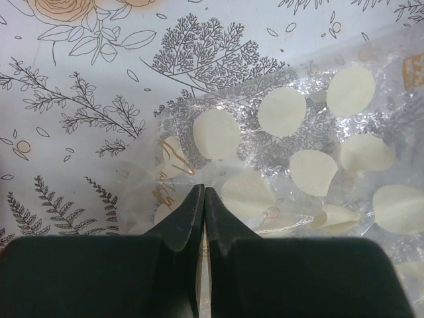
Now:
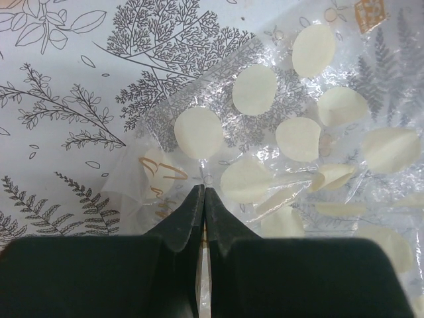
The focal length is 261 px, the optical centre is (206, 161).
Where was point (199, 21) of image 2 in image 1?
[240, 49]
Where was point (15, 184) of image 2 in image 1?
[46, 184]
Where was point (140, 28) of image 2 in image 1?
[185, 50]
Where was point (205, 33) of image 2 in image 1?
[245, 60]
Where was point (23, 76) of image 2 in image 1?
[71, 83]
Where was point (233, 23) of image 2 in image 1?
[272, 54]
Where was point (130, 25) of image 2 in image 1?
[176, 46]
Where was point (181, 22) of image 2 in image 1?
[224, 48]
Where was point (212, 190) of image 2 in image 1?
on the gripper
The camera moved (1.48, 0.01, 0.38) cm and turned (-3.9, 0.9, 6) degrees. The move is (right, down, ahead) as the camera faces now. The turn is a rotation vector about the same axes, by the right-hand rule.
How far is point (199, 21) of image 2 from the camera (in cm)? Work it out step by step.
Match in image 1: (240, 49)
Lens distortion: small
Corrected for the turn = (240, 49) rotated by (3.9, -0.9, -6) degrees = (224, 25)
Parallax in x = 224 - 199 = 25 px
Pixels from centre = 224 - 206 = 18 px
Depth = (focal length × move right - pixels from centre × move ahead) / parallax = (261 × 1.48 - 18 × 0.38) / 25 = (386.28 - 6.84) / 25 = 379.44 / 25 = 15.2 cm
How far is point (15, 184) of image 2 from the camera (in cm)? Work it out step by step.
Match in image 1: (46, 184)
Lens distortion: small
Corrected for the turn = (46, 184) rotated by (3.9, -0.9, -6) degrees = (44, 183)
Parallax in x = 44 - 15 = 29 px
Pixels from centre = 44 - 206 = -162 px
Depth = (focal length × move right - pixels from centre × move ahead) / parallax = (261 × 1.48 - (-162) × 0.38) / 29 = (386.28 - (-61.56)) / 29 = 447.84 / 29 = 15.4 cm
